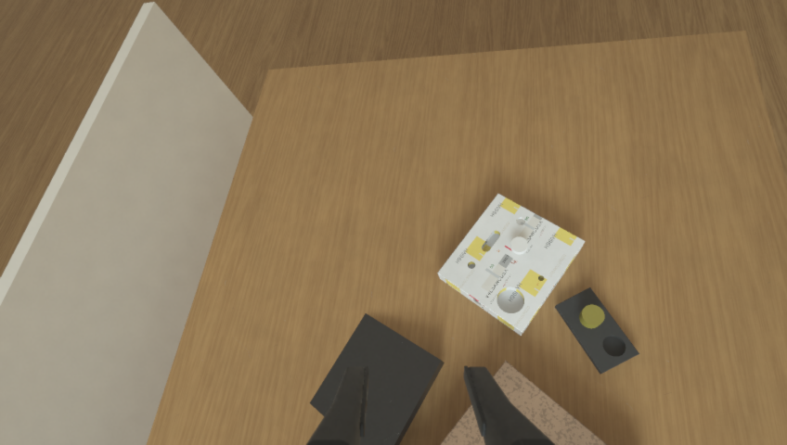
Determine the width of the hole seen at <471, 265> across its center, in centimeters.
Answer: About 0.8 centimeters
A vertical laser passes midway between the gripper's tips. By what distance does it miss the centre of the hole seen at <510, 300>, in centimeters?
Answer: About 10.0 centimeters
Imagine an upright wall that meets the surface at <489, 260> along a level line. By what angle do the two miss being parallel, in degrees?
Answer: About 90°
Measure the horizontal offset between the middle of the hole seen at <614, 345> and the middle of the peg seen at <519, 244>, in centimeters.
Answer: About 12.7 centimeters
